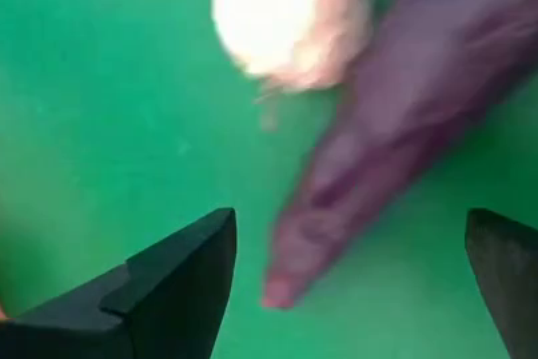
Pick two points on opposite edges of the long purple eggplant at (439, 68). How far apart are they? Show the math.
True size ≈ 3.1 cm
Edge pixels: (387, 14), (483, 114)
Size in the image = √((483 − 387)² + (114 − 14)²) = 139 px
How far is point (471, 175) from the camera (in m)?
0.123
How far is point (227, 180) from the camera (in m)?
0.146
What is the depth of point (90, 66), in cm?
16.0
